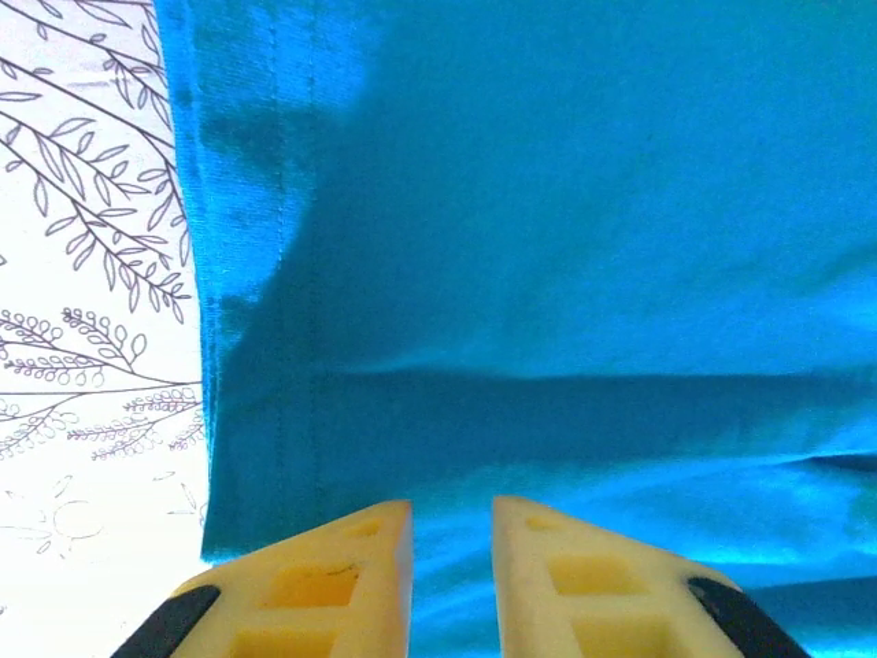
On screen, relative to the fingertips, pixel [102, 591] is lower.
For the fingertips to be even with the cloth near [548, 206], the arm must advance 5.2 centimetres.
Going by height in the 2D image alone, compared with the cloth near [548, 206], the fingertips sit lower.
